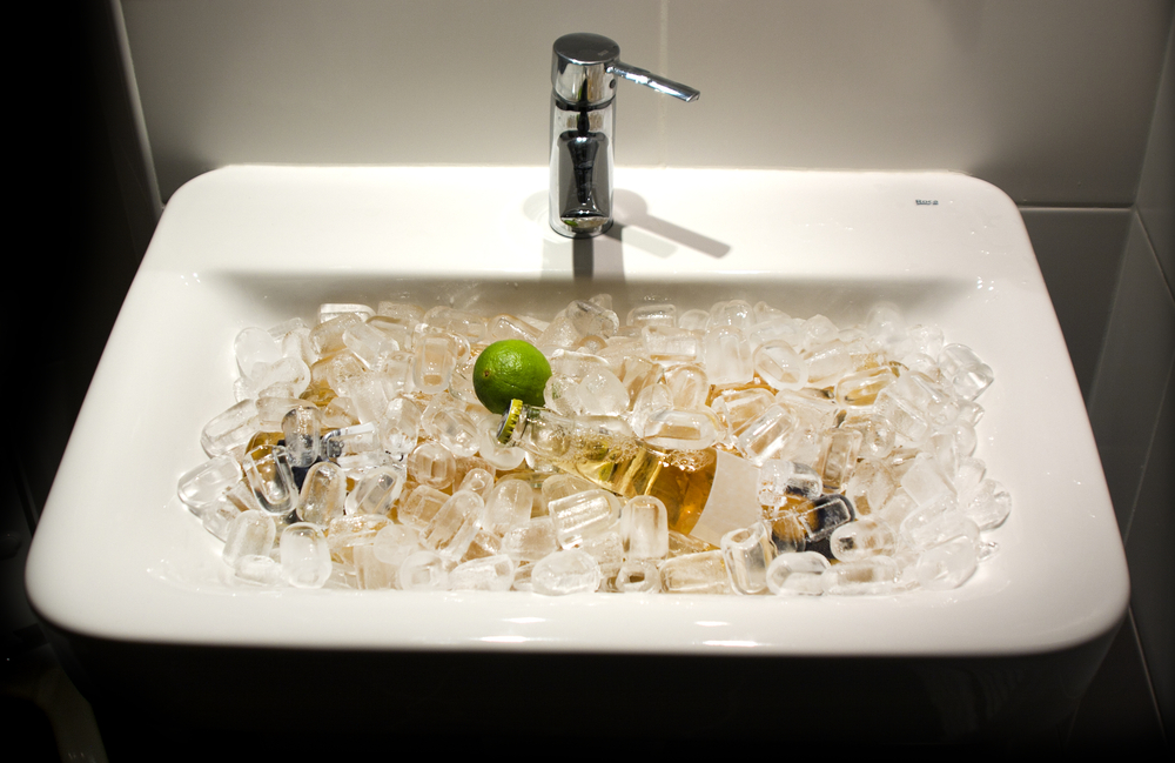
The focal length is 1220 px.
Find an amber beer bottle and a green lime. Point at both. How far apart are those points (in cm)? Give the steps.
Amber beer bottle: at (643, 470), depth ≈ 74.3 cm
Green lime: at (510, 374), depth ≈ 75.2 cm
Gap across the image ≈ 10.0 cm
Depth gap = 75.2 - 74.3 = 0.9 cm
Total distance = sqrt(gap across the image^2 + depth gap^2) = sqrt(10.0^2 + 0.9^2) = 10.0 cm
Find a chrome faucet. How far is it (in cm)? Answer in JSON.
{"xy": [590, 129], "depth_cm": 80.4}
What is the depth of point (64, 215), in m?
0.948
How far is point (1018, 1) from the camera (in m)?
0.850
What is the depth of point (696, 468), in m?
0.736
